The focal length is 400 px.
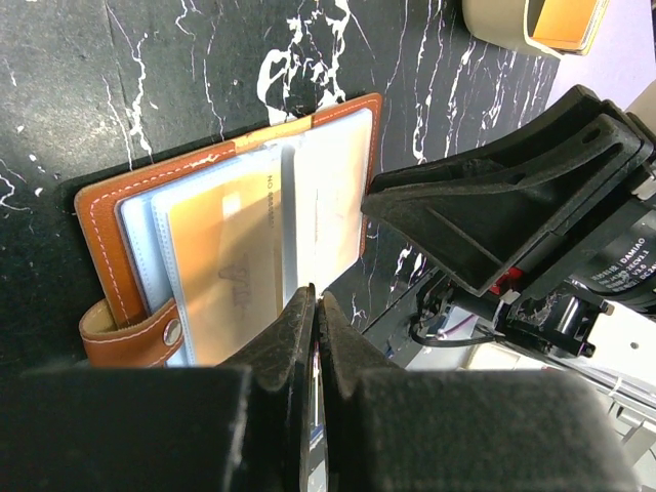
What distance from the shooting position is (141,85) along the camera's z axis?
0.118 metres

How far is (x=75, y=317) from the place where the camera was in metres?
0.129

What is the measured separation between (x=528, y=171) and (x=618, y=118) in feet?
0.150

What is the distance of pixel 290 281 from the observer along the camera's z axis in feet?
0.651

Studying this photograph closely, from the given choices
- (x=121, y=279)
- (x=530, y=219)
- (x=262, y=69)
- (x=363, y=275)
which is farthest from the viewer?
(x=363, y=275)

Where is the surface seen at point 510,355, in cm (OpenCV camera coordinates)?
(38.0, 21.2, 79.7)

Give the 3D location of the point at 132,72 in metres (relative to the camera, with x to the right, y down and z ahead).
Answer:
(-0.054, -0.051, 0.115)

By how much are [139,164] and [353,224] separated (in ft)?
0.413

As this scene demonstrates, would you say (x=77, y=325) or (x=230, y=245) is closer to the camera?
(x=77, y=325)

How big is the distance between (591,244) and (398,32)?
0.143m

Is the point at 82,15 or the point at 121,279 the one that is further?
the point at 121,279

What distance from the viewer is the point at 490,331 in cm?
45.6

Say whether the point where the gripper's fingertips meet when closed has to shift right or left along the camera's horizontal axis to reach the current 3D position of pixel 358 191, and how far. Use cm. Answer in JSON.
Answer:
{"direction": "right", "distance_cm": 2.2}

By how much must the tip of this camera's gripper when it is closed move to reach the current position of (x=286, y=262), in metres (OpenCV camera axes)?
(-0.014, -0.012, 0.041)

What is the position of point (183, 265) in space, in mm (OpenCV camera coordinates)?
(-48, 6, 140)

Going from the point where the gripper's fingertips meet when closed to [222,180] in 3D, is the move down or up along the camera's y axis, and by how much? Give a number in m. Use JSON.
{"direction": "up", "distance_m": 0.043}

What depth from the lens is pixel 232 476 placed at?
3.5 cm

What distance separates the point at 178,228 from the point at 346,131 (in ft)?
0.316

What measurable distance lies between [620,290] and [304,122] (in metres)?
0.178

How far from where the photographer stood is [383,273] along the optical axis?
31.8 centimetres

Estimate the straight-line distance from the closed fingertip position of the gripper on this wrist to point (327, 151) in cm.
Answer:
7.3

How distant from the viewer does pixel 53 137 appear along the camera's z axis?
0.346 ft

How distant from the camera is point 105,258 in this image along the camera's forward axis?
4.83 inches

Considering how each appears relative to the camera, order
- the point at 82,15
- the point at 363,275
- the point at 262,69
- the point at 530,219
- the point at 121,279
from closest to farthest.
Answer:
the point at 82,15 → the point at 121,279 → the point at 262,69 → the point at 530,219 → the point at 363,275

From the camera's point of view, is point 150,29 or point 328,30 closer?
point 150,29

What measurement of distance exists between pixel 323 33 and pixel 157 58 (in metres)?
0.079

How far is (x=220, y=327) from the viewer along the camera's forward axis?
16.7 centimetres
